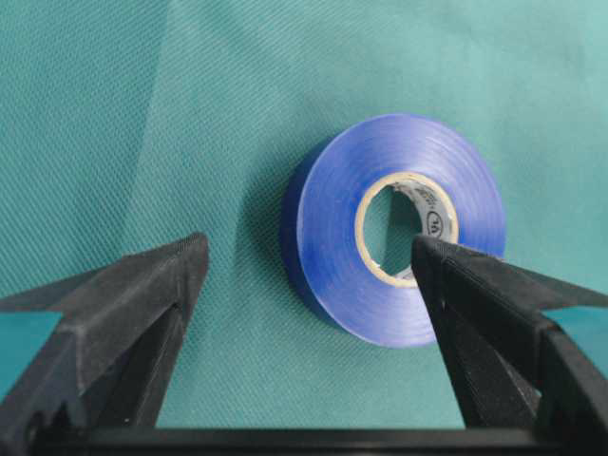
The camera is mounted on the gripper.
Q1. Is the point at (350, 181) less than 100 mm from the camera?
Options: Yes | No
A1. No

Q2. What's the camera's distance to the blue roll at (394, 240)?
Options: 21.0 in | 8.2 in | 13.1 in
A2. 8.2 in

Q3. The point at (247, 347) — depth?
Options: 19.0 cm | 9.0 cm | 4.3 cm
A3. 19.0 cm

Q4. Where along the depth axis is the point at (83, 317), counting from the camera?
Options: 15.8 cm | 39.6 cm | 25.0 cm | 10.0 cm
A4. 10.0 cm

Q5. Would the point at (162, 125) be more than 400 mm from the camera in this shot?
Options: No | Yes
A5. No

